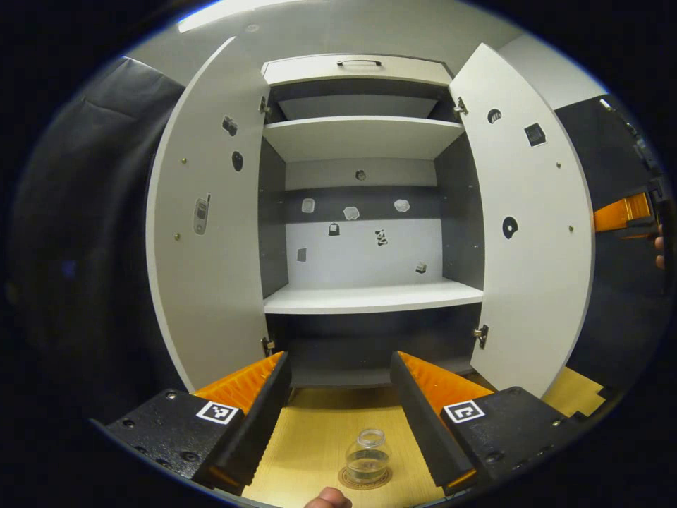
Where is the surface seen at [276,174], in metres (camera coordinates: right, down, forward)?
(-0.174, -0.255, 0.584)

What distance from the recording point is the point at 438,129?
0.439m

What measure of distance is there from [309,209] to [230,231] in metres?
0.384

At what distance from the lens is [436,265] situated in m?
0.668

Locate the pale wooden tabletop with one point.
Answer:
(313, 437)

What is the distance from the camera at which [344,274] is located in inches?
26.58

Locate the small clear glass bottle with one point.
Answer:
[369, 454]

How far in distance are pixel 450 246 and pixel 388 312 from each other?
11.40 inches

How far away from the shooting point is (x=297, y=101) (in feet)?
1.726

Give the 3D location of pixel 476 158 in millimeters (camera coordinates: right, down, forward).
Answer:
(297, -236, 380)

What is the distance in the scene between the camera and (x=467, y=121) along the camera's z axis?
36.5 cm

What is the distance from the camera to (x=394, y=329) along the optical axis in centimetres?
64.4

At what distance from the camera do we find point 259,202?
459 mm

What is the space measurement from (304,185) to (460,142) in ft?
1.574

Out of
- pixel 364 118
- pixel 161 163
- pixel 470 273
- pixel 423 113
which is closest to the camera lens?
pixel 161 163

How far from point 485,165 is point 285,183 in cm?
56.1

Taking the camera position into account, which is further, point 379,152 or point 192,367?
point 379,152

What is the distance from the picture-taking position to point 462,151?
1.481ft

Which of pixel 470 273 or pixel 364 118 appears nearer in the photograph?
pixel 364 118
